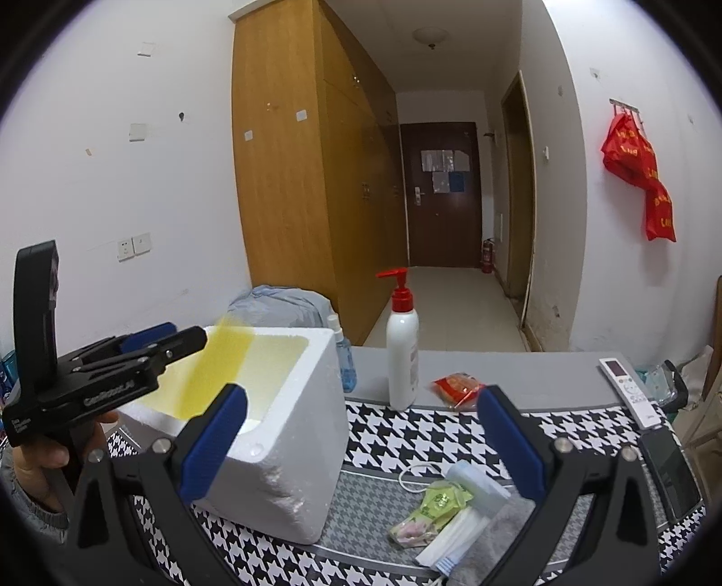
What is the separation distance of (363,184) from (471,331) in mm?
1392

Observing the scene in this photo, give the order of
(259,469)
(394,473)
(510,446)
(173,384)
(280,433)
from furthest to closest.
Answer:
(394,473)
(173,384)
(280,433)
(259,469)
(510,446)

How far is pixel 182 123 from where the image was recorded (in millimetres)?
952

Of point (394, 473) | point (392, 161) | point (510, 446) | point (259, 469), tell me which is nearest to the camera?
point (510, 446)

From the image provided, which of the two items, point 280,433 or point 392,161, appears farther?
point 392,161

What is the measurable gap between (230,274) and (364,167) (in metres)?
1.222

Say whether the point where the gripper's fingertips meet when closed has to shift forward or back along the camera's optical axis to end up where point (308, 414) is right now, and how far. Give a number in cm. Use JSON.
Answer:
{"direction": "forward", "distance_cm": 7.4}

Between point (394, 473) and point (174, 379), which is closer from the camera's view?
point (174, 379)

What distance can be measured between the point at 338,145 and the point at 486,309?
188.9cm

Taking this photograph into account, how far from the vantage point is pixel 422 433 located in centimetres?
33.4

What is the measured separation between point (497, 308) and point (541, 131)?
163.0 cm

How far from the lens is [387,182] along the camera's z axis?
258.1 cm

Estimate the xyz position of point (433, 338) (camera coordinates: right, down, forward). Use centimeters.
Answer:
(54.5, 23.9, 202.6)

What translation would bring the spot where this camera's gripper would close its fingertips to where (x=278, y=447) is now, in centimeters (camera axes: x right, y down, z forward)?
(-5.3, 5.2, 2.2)

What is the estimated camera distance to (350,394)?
428 mm

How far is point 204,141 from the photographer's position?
112.2 centimetres

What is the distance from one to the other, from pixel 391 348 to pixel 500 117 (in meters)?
3.017

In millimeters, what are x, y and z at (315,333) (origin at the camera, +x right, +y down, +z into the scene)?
(-47, 28, 281)

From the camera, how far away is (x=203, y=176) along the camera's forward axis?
118.1 cm

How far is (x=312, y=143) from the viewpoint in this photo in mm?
1226

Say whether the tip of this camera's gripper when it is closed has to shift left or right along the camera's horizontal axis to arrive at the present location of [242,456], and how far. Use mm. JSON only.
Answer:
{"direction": "left", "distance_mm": 72}

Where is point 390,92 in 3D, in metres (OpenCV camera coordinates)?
(0.357, -2.664, 2.664)

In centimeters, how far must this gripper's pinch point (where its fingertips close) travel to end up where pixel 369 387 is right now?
32.4

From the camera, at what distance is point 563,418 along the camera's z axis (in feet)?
0.979

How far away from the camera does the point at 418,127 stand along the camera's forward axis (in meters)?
3.102

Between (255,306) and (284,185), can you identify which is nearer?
(284,185)

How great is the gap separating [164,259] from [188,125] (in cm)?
72.6
